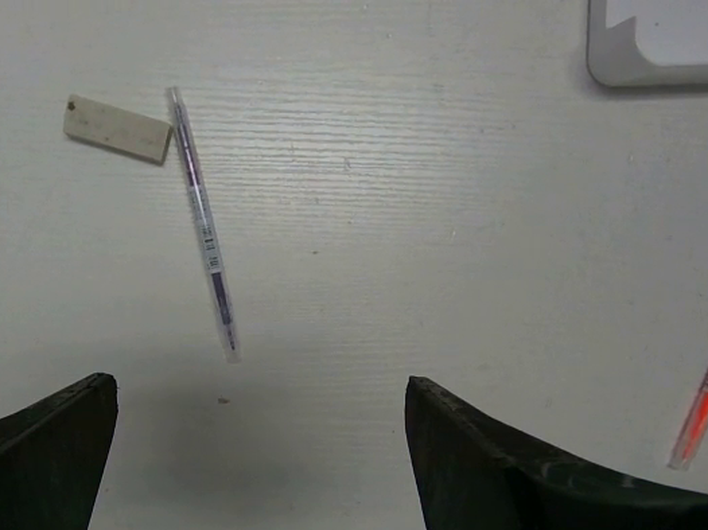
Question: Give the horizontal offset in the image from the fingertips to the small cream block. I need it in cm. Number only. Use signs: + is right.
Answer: -9.2

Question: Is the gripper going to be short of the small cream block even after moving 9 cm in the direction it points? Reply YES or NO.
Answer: YES

